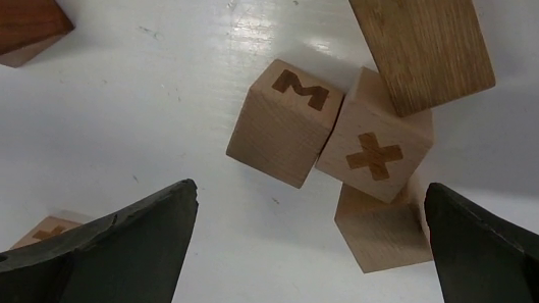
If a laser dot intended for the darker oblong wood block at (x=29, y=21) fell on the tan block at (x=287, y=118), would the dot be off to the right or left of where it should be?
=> right
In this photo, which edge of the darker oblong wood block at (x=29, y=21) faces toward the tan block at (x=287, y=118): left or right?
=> right
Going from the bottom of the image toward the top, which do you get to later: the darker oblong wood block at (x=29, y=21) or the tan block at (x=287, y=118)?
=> the darker oblong wood block
